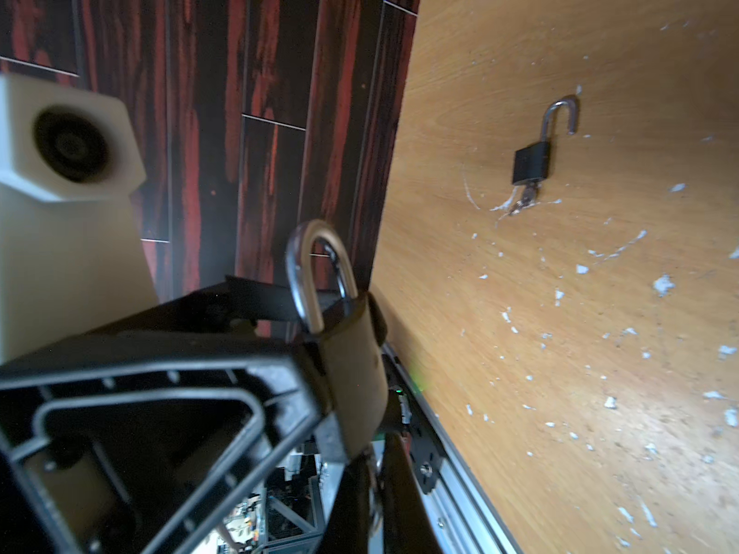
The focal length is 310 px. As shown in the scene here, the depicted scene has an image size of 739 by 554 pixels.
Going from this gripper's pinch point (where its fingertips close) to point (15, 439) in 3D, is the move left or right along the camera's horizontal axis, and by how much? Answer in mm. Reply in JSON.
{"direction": "left", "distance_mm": 86}

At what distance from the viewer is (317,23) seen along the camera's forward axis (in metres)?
0.535

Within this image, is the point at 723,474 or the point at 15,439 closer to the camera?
the point at 15,439

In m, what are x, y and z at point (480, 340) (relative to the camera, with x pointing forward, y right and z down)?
(0.326, 0.118, 0.063)

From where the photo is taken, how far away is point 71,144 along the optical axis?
0.099m

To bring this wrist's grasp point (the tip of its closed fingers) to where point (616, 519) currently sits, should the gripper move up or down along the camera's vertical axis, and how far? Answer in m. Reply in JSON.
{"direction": "down", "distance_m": 0.097}

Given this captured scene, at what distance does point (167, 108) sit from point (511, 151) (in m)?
0.534

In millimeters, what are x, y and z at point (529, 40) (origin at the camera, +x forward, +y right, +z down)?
(285, 149, -207)

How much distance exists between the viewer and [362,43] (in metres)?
0.566

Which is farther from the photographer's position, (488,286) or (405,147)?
(405,147)

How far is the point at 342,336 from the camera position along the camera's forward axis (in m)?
0.074

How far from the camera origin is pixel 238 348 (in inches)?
2.68

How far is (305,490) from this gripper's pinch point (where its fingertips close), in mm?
784

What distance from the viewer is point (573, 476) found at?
22.5 centimetres

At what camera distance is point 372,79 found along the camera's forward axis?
1.942 ft

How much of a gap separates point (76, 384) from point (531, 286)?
11.31 inches

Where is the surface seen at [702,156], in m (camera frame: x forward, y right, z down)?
(0.166, 0.183, -0.062)

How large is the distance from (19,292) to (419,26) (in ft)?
1.933

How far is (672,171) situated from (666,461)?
158 millimetres

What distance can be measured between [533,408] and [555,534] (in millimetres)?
84

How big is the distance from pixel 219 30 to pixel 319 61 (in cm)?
16.3

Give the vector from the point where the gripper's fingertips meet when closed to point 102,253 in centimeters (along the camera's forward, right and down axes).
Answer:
(1.6, -9.4, -5.7)

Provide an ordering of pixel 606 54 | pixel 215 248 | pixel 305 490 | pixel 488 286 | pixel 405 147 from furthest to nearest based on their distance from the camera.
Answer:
pixel 305 490, pixel 215 248, pixel 405 147, pixel 488 286, pixel 606 54

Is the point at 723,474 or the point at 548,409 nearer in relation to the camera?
the point at 723,474

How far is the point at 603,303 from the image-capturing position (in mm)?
212

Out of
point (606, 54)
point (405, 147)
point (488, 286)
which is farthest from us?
point (405, 147)

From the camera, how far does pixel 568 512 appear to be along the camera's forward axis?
0.228m
